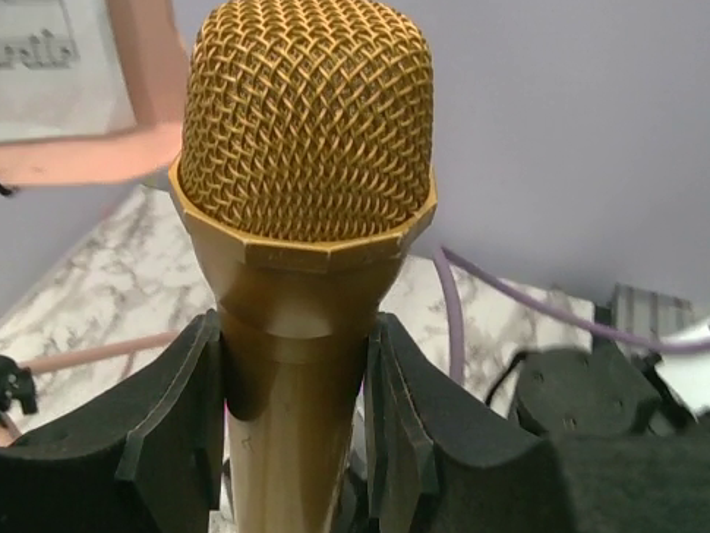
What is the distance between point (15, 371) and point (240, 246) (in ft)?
1.30

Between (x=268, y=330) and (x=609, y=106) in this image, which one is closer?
(x=268, y=330)

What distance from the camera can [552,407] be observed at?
0.29 meters

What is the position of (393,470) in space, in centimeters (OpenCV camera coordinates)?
(0.6, 3.1, 8.7)

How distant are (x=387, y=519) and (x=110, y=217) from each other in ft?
2.87

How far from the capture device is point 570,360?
309mm

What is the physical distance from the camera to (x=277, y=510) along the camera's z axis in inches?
6.01

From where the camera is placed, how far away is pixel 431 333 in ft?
2.40

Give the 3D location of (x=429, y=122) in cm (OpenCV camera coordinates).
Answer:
(1.3, -2.6, 10.3)

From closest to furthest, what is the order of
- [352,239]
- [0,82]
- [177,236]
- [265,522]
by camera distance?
[352,239], [265,522], [0,82], [177,236]

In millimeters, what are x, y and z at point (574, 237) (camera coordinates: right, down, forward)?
(286, -38, 762)

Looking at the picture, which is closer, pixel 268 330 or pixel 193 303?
pixel 268 330

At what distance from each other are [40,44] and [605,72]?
576 millimetres

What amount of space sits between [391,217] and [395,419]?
35 mm

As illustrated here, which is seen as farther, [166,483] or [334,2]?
[334,2]

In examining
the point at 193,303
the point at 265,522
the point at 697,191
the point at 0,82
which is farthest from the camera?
the point at 193,303

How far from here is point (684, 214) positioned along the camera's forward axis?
688 millimetres

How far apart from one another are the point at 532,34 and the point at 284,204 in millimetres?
602

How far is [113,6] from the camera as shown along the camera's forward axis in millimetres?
190

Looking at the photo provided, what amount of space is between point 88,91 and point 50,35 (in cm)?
2.2

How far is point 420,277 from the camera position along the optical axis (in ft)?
2.63

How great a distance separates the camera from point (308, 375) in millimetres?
122

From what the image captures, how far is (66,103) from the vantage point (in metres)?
0.20
